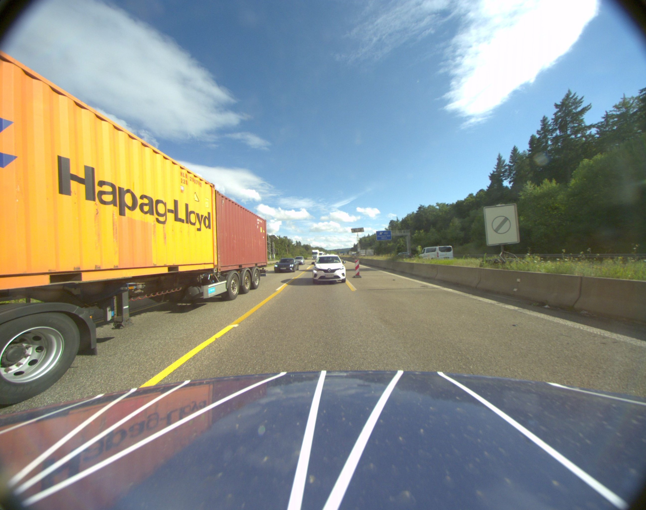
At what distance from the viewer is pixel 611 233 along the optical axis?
75.7 ft

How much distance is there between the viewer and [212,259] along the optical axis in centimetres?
681

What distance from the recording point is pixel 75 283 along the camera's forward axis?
123 inches

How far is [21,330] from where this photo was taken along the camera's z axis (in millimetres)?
2523

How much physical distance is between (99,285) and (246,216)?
22.5 feet

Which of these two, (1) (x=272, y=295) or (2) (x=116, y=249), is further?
(1) (x=272, y=295)

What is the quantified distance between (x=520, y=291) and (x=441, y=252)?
17.0 metres

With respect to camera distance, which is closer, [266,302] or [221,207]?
[221,207]

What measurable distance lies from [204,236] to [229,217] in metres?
1.91

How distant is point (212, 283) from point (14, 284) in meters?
5.49

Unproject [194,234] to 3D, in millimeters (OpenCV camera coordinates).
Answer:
(-3405, -606, 5954)

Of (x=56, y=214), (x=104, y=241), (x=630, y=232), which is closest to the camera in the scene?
(x=56, y=214)

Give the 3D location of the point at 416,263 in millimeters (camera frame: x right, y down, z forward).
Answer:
(6630, 422, 16306)

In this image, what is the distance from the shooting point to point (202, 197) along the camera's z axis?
20.7 feet

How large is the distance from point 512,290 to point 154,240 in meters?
10.2

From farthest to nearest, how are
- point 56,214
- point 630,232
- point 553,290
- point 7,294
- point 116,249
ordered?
point 630,232, point 553,290, point 116,249, point 56,214, point 7,294

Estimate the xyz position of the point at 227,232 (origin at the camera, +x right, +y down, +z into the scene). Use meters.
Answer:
(-3.38, -0.87, 7.92)

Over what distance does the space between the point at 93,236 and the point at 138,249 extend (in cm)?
81

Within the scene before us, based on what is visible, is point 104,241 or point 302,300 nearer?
point 104,241

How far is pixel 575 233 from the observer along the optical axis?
80.2ft

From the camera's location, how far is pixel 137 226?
13.6ft

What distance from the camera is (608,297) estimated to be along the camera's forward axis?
5.00m

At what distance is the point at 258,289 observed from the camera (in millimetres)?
11521
